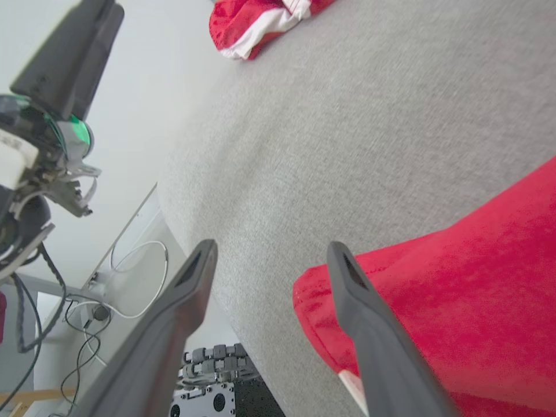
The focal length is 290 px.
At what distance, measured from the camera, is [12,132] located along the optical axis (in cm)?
14.3

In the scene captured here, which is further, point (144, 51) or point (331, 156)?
point (144, 51)

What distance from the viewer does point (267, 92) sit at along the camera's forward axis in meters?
0.318

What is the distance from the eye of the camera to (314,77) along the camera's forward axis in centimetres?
26.4

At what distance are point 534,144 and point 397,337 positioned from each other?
119mm

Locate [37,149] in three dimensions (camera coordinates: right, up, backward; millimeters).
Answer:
(-128, 31, -148)

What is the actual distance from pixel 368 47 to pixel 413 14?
0.036m

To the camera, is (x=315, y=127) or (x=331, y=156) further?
(x=315, y=127)

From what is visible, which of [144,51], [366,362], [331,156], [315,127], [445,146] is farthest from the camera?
[144,51]

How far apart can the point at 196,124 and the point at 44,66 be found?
29.3 centimetres

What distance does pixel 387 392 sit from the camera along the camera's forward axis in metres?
0.059

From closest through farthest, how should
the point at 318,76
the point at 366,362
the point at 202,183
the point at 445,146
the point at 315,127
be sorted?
the point at 366,362, the point at 445,146, the point at 315,127, the point at 318,76, the point at 202,183

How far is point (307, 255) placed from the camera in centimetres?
18.8

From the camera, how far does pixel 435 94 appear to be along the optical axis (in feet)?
0.558

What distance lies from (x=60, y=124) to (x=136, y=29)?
96.2 cm

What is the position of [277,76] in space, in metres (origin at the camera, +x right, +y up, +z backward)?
(-0.001, 0.142, -0.318)

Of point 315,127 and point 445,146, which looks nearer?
point 445,146

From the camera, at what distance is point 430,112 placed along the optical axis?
0.167 metres

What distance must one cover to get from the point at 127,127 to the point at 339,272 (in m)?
1.101

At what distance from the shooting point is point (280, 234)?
213 mm

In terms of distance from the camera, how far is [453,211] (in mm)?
137

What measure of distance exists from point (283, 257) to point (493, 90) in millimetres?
154

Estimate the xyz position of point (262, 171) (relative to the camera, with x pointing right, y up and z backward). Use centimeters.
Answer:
(-1.5, 3.4, -26.1)
